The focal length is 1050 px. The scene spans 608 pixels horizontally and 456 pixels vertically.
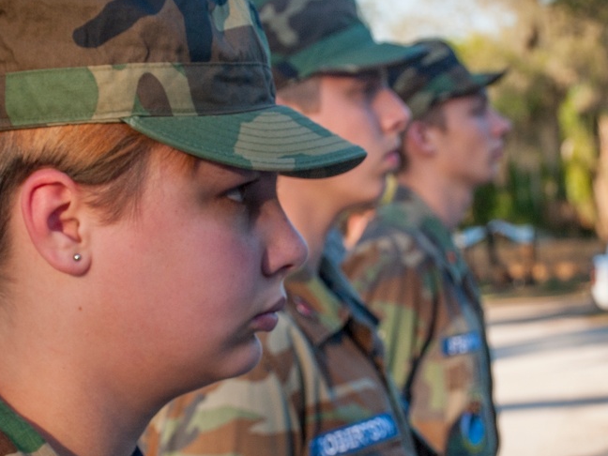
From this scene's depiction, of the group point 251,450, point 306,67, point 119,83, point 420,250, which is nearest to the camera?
point 119,83

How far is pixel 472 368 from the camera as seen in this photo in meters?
3.39

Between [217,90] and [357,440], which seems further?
[357,440]

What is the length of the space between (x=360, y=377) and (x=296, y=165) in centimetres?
106

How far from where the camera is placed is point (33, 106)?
133 cm

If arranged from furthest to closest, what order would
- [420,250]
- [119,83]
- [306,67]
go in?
[420,250]
[306,67]
[119,83]

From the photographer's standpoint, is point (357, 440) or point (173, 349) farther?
point (357, 440)

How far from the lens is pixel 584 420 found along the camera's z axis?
10846 mm

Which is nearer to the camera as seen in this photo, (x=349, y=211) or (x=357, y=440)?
(x=357, y=440)

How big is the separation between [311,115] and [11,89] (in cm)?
155

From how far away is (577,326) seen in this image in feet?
68.6

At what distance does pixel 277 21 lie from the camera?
281 centimetres

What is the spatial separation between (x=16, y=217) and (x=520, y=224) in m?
42.9

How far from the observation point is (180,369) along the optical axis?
1426 mm

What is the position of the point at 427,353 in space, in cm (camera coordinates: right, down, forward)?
(40, 41, 340)

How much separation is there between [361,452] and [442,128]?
7.17ft

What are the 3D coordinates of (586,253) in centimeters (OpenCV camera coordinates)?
(991, 90, 3664)

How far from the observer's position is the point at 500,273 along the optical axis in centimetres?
3443

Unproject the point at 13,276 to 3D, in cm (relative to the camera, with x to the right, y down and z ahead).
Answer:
(-39, 6, 140)

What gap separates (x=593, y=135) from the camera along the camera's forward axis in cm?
3743

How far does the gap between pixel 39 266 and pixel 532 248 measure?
1410 inches

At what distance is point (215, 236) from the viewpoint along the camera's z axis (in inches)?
55.6

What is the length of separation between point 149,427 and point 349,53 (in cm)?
113
